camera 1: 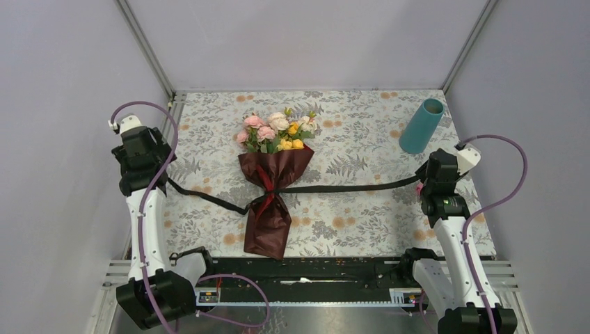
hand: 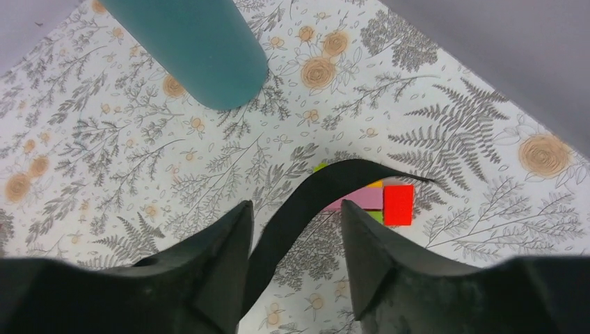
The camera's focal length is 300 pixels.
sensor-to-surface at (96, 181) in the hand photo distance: 378 mm
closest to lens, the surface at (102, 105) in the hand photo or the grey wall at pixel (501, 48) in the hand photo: the grey wall at pixel (501, 48) in the hand photo
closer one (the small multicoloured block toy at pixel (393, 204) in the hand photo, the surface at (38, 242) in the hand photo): the small multicoloured block toy at pixel (393, 204) in the hand photo
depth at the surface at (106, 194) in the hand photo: 370 mm
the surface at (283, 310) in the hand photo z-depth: 298 mm
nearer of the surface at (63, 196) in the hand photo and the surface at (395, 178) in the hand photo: the surface at (395, 178) in the hand photo
